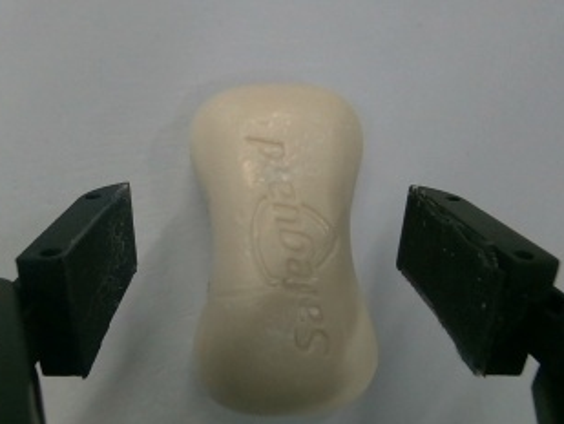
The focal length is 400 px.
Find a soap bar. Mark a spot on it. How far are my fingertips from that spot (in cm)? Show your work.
Where the fingertips would meet: at (260, 202), depth ~ 10.8 cm
Soap bar: at (283, 339), depth ~ 10.0 cm
Ahead = object depth - fingertip depth = 10.0 - 10.8 = -0.8 cm
Right of the fingertips ~ 0.6 cm
Down from the fingertips ~ 3.5 cm
Total distance = sqrt(ahead**2 + right**2 + down**2) = sqrt((-0.8)**2 + 0.6**2 + 3.5**2) = 3.6 cm
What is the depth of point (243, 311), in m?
0.103
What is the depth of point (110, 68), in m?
0.139
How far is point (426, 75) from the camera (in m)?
0.144
